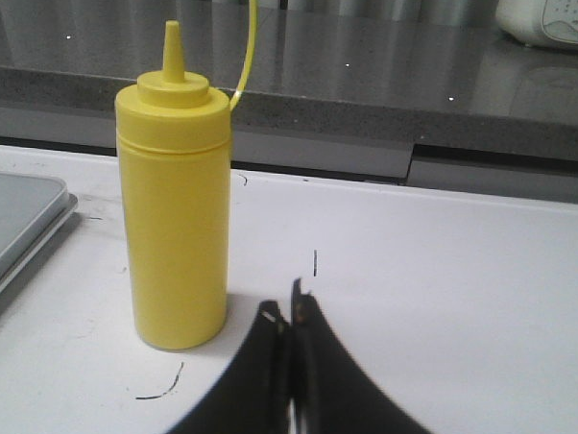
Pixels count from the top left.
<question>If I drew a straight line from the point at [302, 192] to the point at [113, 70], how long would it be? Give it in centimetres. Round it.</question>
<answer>Best guess: 25cm.</answer>
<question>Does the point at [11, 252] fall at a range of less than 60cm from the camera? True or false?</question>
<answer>true</answer>
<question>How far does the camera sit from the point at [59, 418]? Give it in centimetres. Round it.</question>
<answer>Somewhere near 26cm.</answer>
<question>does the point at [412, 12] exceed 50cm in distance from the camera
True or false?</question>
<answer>true</answer>
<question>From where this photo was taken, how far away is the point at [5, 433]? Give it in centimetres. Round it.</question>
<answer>It's about 25cm away.</answer>
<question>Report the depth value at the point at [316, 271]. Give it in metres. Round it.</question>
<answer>I'd say 0.40m.</answer>
